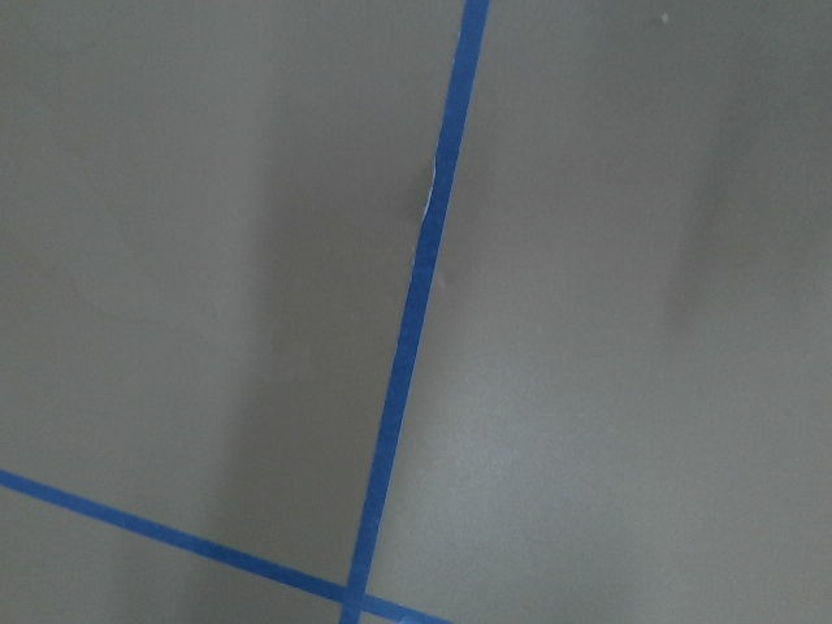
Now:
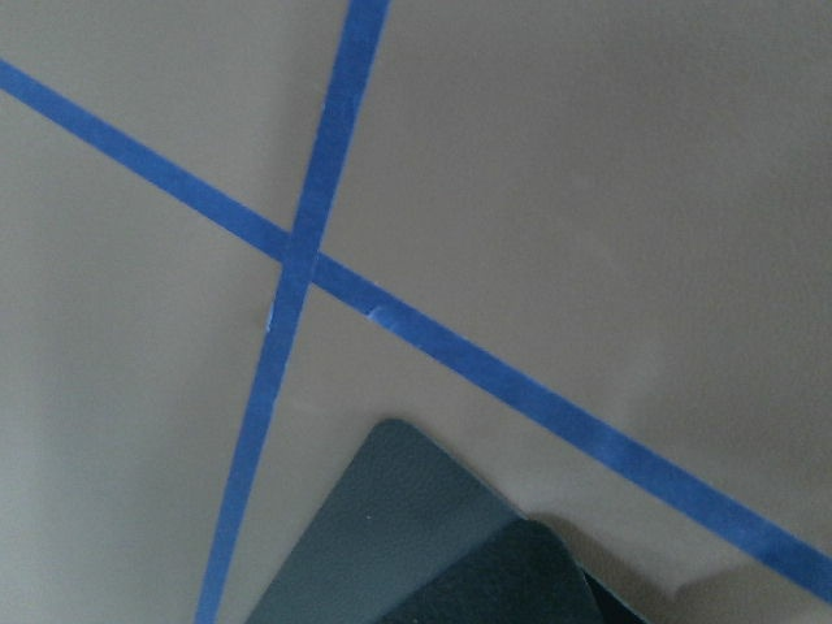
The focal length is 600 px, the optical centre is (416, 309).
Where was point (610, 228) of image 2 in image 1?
[509, 560]
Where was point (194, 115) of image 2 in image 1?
[275, 532]
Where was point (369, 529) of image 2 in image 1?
out of view
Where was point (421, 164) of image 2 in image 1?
[414, 543]
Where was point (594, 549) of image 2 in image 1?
out of view
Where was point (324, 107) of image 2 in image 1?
[357, 522]
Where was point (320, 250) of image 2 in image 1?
[362, 592]
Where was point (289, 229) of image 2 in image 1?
[342, 584]
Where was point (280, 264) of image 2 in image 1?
[337, 604]
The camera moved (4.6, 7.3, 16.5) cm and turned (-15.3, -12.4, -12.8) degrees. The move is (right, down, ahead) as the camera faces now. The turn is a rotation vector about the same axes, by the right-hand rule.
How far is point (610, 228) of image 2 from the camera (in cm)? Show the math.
In image 1: (509, 560)
Lens distortion: small
With the camera's turn undone = (509, 560) rotated by (15.3, 12.4, 12.8) degrees = (595, 423)
Disparity in y = 423 - 228 = 195 px
Pixels from centre = 423 - 309 = 114 px
Depth = (focal length * move down - pixels from centre * move ahead) / disparity = (600 * 7.3 - 114 * 16.5) / 195 = (4380 - 1881) / 195 = 2499 / 195 = 12.8 cm
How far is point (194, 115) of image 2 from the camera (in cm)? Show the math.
In image 1: (275, 532)
Lens distortion: small
With the camera's turn undone = (275, 532) rotated by (15.3, 12.4, 12.8) degrees = (386, 340)
Disparity in y = 340 - 115 = 225 px
Pixels from centre = 340 - 309 = 31 px
Depth = (focal length * move down - pixels from centre * move ahead) / disparity = (600 * 7.3 - 31 * 16.5) / 225 = (4380 - 511.5) / 225 = 3868.5 / 225 = 17.2 cm
